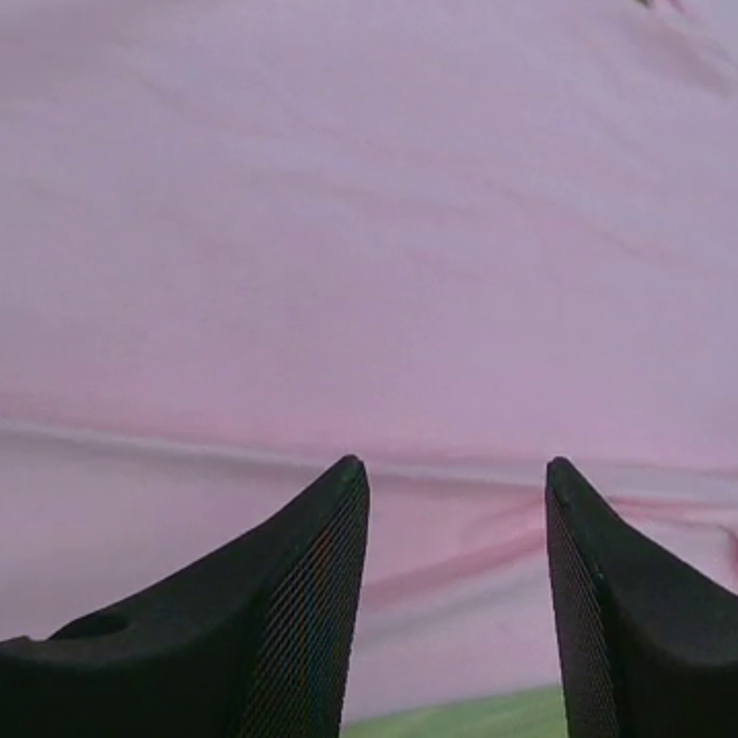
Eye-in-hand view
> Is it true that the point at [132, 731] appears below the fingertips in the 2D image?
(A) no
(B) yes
(B)
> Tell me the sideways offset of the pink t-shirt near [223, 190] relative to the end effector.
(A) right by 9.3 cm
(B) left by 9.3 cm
(B)
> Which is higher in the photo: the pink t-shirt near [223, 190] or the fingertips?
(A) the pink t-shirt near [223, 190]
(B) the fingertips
(A)
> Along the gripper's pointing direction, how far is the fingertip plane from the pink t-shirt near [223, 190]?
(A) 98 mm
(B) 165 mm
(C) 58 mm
(B)
